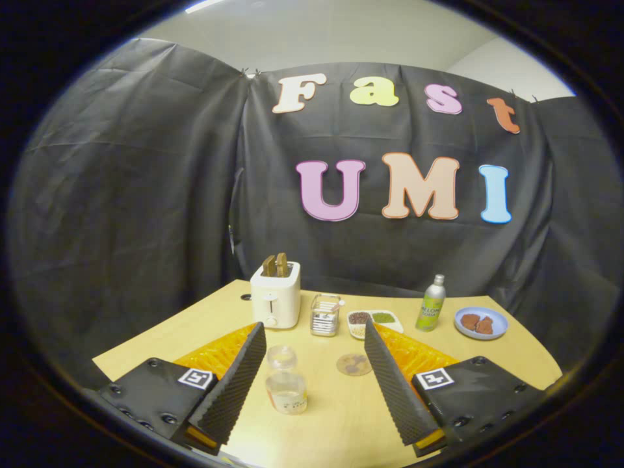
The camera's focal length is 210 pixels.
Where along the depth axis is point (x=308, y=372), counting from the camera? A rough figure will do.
about 361 mm
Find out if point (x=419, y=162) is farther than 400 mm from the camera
yes
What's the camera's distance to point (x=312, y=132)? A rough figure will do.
about 920 mm
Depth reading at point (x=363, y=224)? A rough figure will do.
about 915 mm
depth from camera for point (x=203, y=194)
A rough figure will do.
about 815 mm
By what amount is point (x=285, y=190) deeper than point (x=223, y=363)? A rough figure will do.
about 900 mm
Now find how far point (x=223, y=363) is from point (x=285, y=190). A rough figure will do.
about 954 mm
